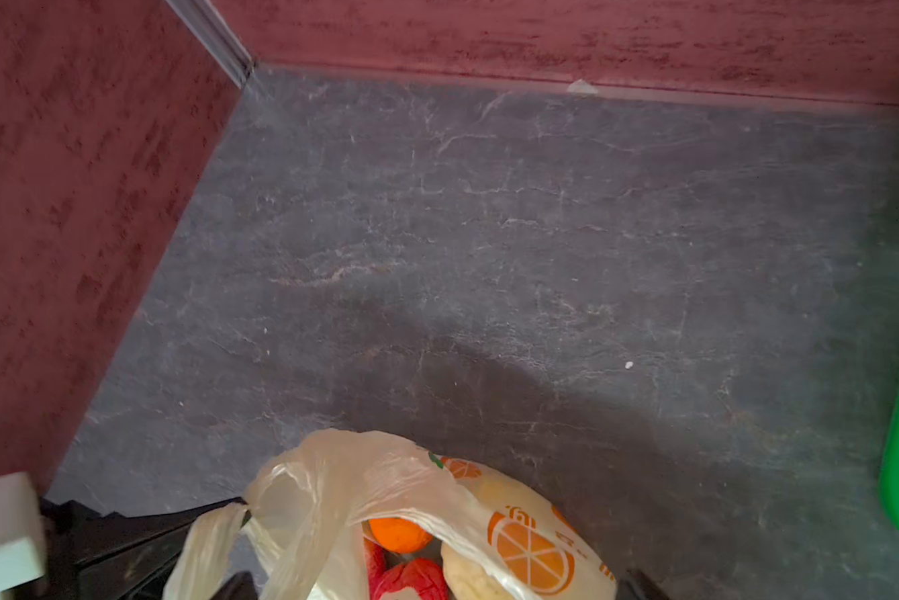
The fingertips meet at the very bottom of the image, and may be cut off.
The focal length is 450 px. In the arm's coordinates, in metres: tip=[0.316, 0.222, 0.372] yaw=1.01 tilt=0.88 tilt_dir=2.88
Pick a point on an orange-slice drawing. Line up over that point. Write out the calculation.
Orange-slice drawing: pixel (533, 558)
Where the gripper would land: (541, 546)
Error right in the image: about -0.005 m
Error up in the image: about -0.007 m
Image right, in the arm's axes = (cos(yaw), sin(yaw)) = (cos(1.01), sin(1.01)) = (0.532, 0.847)
Image up, in the arm's axes = (-sin(yaw), cos(yaw)) = (-0.847, 0.532)
Move = error right * image right + error up * image up = -0.005 * (0.532, 0.847) + (-0.007) * (-0.847, 0.532) = (0.003, -0.008) m
New position = tip + move = (0.316, 0.222) + (0.003, -0.008) = (0.319, 0.214) m
Length of the move = sqrt(0.003^2 + (-0.008)^2) = 0.009 m
Already lined up (within 0.02 m)? 0.009 < 0.02, so yes
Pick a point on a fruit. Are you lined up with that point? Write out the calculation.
Fruit: pixel (475, 586)
Where the gripper would land: (541, 546)
Error right in the image: about -0.041 m
Error up in the image: about -0.021 m
Image right, in the arm's axes = (cos(yaw), sin(yaw)) = (cos(1.01), sin(1.01)) = (0.532, 0.847)
Image up, in the arm's axes = (-sin(yaw), cos(yaw)) = (-0.847, 0.532)
Move = error right * image right + error up * image up = -0.041 * (0.532, 0.847) + (-0.021) * (-0.847, 0.532) = (-0.004, -0.046) m
New position = tip + move = (0.316, 0.222) + (-0.004, -0.046) = (0.312, 0.176) m
Length of the move = sqrt((-0.004)^2 + (-0.046)^2) = 0.046 m
Lined up (within 0.02 m)? 0.046 >= 0.02, so no
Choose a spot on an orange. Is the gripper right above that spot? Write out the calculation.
Orange: pixel (399, 544)
Where the gripper would land: (541, 546)
Error right in the image: about -0.100 m
Error up in the image: about 0.001 m
Image right, in the arm's axes = (cos(yaw), sin(yaw)) = (cos(1.01), sin(1.01)) = (0.532, 0.847)
Image up, in the arm's axes = (-sin(yaw), cos(yaw)) = (-0.847, 0.532)
Move = error right * image right + error up * image up = -0.100 * (0.532, 0.847) + 0.001 * (-0.847, 0.532) = (-0.054, -0.084) m
New position = tip + move = (0.316, 0.222) + (-0.054, -0.084) = (0.262, 0.138) m
Length of the move = sqrt((-0.054)^2 + (-0.084)^2) = 0.100 m
Lined up (within 0.02 m)? 0.100 >= 0.02, so no
